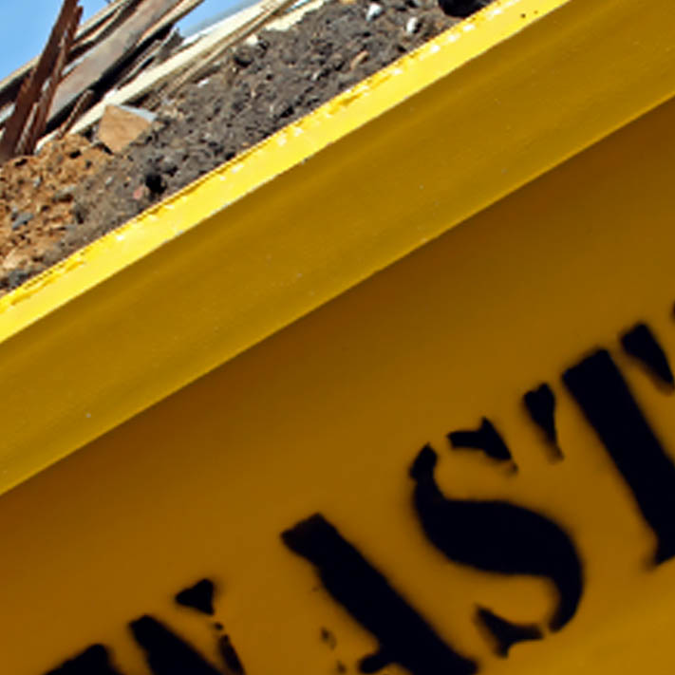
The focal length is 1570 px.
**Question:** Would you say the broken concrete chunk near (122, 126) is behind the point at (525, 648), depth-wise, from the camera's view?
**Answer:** yes

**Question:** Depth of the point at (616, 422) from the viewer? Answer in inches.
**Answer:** 62.7 in from the camera.

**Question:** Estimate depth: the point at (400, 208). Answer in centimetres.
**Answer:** Maybe 145.9 cm.

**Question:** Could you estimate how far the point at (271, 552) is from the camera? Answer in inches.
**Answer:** Roughly 62.4 in from the viewpoint.

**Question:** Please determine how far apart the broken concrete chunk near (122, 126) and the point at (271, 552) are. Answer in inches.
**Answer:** approx 49.7 in

